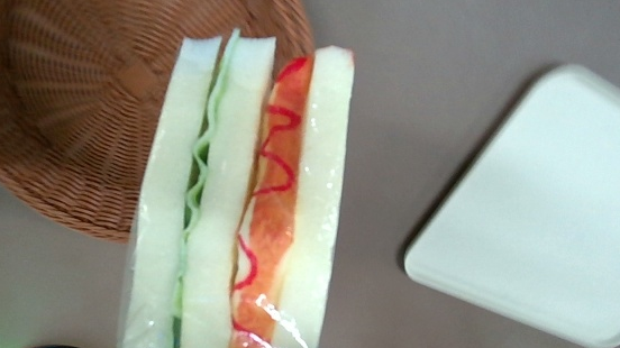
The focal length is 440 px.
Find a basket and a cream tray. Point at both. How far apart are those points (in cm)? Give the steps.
Basket: pixel (57, 82), depth ≈ 37.5 cm
Cream tray: pixel (539, 216), depth ≈ 48.6 cm
Offset across the image ≈ 49.8 cm
Depth offset = 48.6 - 37.5 = 11.1 cm
Total distance = sqrt(offset across the image^2 + depth offset^2) = sqrt(49.8^2 + 11.1^2) = 51.0 cm
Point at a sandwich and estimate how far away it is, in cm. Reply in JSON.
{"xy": [242, 249], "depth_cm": 11.3}
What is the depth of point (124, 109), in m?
0.388
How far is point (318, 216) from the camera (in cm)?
11.6
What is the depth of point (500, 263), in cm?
52.0
